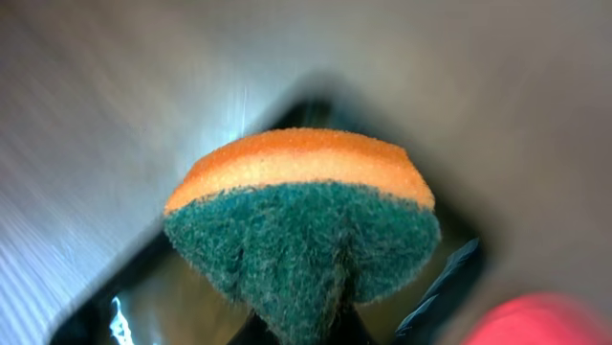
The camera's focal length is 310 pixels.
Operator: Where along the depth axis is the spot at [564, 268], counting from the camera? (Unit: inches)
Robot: Around 10.8 in.
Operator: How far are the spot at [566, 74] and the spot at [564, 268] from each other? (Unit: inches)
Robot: Around 8.0 in.
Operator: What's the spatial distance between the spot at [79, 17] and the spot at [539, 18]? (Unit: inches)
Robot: Around 19.7 in.
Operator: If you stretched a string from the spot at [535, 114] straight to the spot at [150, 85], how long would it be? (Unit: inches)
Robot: Around 15.3 in.
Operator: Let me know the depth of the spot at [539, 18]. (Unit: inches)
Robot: Around 13.5 in.
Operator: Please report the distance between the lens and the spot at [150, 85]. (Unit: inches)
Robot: Around 12.0 in.
